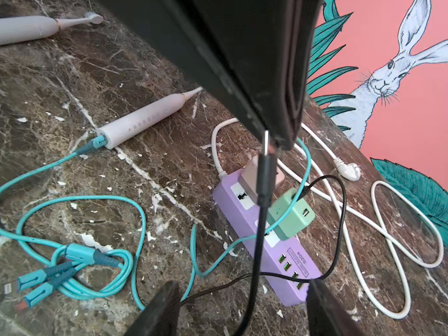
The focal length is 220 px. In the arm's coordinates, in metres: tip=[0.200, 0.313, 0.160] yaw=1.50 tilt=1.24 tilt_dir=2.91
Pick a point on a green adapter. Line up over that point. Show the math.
Green adapter: pixel (300, 217)
Going straight down, the gripper lands at: (170, 335)
Gap right in the picture ≈ 0.098 m
Gap up in the picture ≈ 0.091 m
Picture right, in the arm's axes = (cos(yaw), sin(yaw)) = (cos(1.50), sin(1.50)) = (0.071, 0.997)
Picture up, in the arm's axes = (-sin(yaw), cos(yaw)) = (-0.997, 0.071)
Move = gap right * picture right + gap up * picture up = 0.098 * (0.071, 0.997) + 0.091 * (-0.997, 0.071) = (-0.084, 0.104) m
Target = tip + move = (0.200, 0.313) + (-0.084, 0.104) = (0.116, 0.417) m
Length of the move = sqrt((-0.084)^2 + 0.104^2) = 0.134 m
Lined up before the move (within 0.02 m)? 0.134 >= 0.02, so no
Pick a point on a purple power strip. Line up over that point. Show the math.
Purple power strip: pixel (285, 253)
Going straight down, the gripper lands at: (170, 335)
Gap right in the picture ≈ 0.109 m
Gap up in the picture ≈ 0.076 m
Picture right, in the arm's axes = (cos(yaw), sin(yaw)) = (cos(1.50), sin(1.50)) = (0.071, 0.997)
Picture up, in the arm's axes = (-sin(yaw), cos(yaw)) = (-0.997, 0.071)
Move = gap right * picture right + gap up * picture up = 0.109 * (0.071, 0.997) + 0.076 * (-0.997, 0.071) = (-0.068, 0.114) m
Target = tip + move = (0.200, 0.313) + (-0.068, 0.114) = (0.132, 0.427) m
Length of the move = sqrt((-0.068)^2 + 0.114^2) = 0.133 m
Lined up before the move (within 0.02 m)? 0.133 >= 0.02, so no
